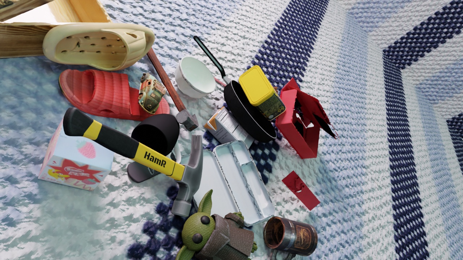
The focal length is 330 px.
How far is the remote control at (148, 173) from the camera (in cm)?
70.4
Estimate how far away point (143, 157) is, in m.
0.57
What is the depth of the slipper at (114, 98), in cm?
71.5
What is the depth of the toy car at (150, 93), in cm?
72.3
